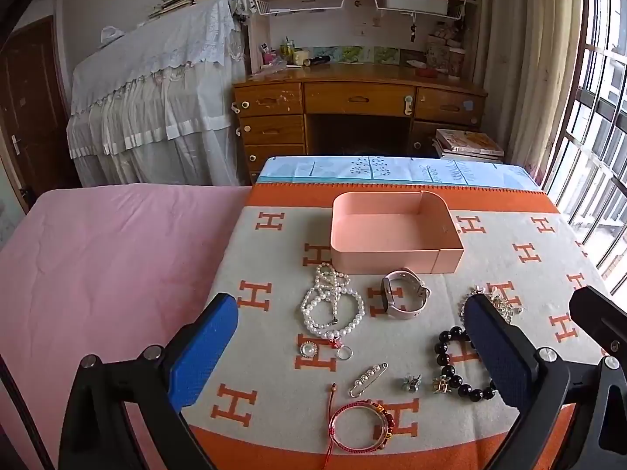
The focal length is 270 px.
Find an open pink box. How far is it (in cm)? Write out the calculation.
Pixel: (395, 237)
Edge pixels: (330, 233), (458, 232)
Apparent size = sqrt((458 - 330)**2 + (233 - 232)**2) = 128 px
Real size ~ 19.2 cm
Distance from the camera = focal length * real size / apparent size = 270 * 19.2 / 128 = 40.5 cm
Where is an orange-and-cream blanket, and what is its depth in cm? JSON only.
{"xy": [502, 256], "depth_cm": 38.0}
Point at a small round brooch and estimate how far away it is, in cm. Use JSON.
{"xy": [309, 349], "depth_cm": 27.9}
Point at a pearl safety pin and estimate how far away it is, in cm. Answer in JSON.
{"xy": [368, 379], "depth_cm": 25.2}
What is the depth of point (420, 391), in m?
0.239
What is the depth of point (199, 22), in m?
0.921
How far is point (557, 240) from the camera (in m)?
0.403
